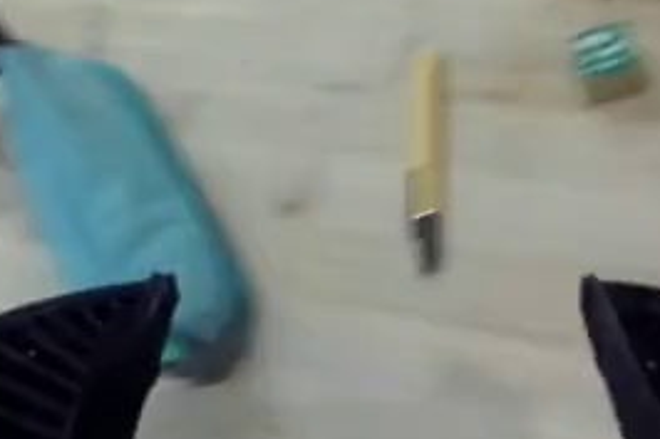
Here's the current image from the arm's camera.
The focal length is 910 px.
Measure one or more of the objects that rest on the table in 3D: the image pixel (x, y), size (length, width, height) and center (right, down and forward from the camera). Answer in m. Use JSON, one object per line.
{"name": "small wooden cube", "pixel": [609, 65], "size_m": [0.035, 0.029, 0.032], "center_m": [0.151, -0.083, 0.491]}

